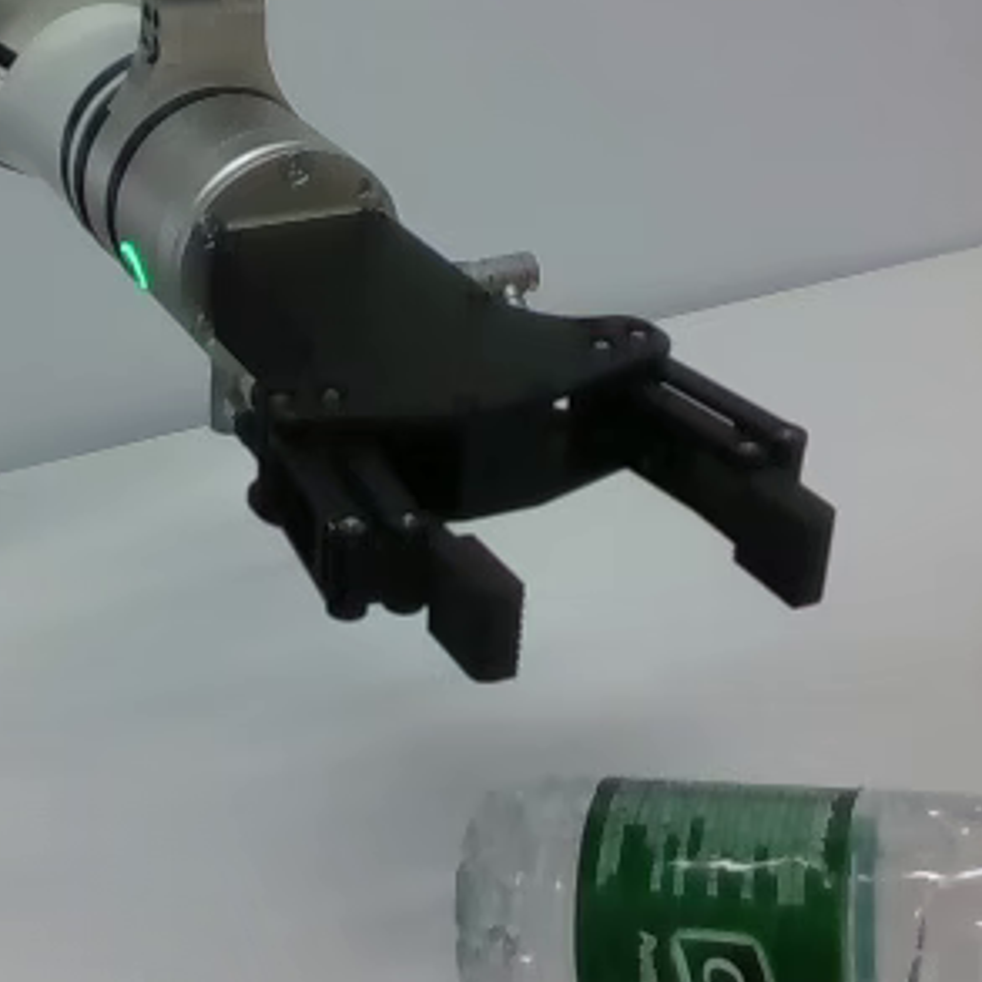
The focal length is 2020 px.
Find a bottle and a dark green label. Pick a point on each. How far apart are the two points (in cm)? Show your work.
Bottle: at (852, 943), depth ≈ 40.2 cm
Dark green label: at (708, 909), depth ≈ 41.3 cm
Gap in the image plane ≈ 2.6 cm
Depth gap = 41.3 - 40.2 = 1.1 cm
Total distance = √(gap in the image plane² + depth gap²) = √(2.6² + 1.1²) = 2.8 cm
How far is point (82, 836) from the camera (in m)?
0.58
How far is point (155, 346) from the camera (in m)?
0.91
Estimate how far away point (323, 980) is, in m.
0.49
